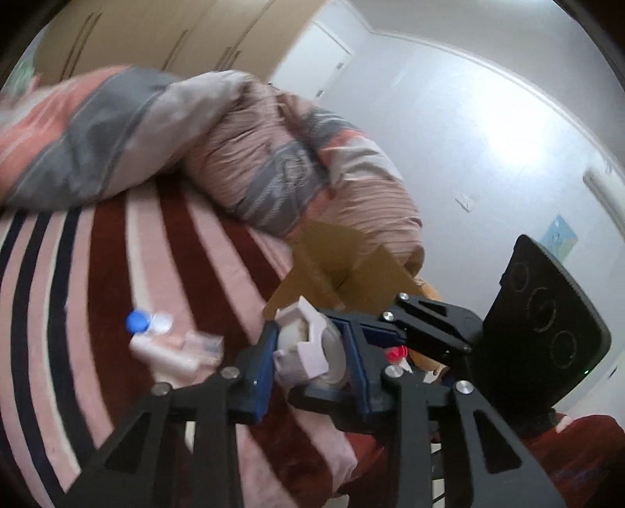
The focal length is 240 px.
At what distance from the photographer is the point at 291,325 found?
0.109 metres

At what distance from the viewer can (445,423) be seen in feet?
0.200

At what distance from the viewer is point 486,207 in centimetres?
154.5

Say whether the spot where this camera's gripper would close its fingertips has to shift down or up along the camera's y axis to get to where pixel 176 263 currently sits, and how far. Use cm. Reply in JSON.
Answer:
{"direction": "up", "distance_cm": 3.8}

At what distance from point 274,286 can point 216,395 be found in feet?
1.277

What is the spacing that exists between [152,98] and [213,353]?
468mm

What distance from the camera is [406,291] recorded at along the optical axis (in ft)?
1.195

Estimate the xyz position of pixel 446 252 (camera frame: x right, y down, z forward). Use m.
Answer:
(1.133, -0.103, 1.791)

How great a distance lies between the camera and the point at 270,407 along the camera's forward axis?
26.5 centimetres

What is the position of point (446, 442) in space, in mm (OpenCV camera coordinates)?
(45, 59, 54)

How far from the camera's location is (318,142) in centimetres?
56.2

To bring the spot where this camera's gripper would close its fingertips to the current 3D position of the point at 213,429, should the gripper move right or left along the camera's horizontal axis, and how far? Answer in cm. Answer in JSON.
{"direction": "left", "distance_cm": 2.8}

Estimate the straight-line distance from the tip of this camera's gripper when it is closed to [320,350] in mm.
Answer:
31

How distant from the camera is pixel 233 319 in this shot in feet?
1.129

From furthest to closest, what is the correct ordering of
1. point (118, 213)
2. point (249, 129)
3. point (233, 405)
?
point (249, 129), point (118, 213), point (233, 405)

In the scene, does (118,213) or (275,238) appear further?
(275,238)

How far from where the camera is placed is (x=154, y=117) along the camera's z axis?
0.314 metres

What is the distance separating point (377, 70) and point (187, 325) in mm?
3039

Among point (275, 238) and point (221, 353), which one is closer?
point (221, 353)

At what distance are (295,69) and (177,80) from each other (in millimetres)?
2490

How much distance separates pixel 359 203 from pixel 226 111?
357 mm

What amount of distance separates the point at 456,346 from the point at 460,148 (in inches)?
86.76

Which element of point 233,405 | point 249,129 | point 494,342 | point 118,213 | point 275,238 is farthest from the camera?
point 275,238

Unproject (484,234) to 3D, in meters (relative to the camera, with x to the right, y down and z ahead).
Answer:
(1.411, -0.249, 1.569)

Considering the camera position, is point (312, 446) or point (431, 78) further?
point (431, 78)

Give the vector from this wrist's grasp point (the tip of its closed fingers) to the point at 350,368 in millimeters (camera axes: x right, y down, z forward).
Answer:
(16, 9, -37)

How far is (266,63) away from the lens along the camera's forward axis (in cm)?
148.2
